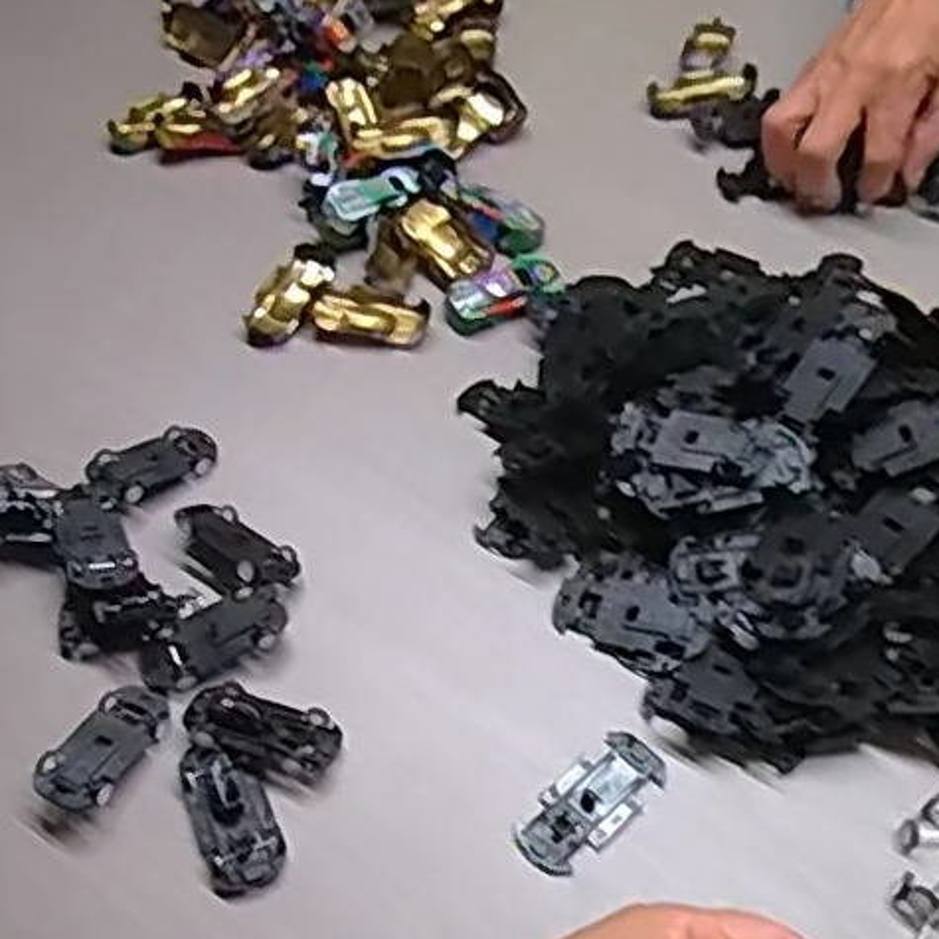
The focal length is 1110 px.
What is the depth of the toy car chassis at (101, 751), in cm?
45.6
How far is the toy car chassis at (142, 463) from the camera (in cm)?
53.9
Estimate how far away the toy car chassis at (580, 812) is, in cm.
43.0
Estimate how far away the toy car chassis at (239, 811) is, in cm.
43.5
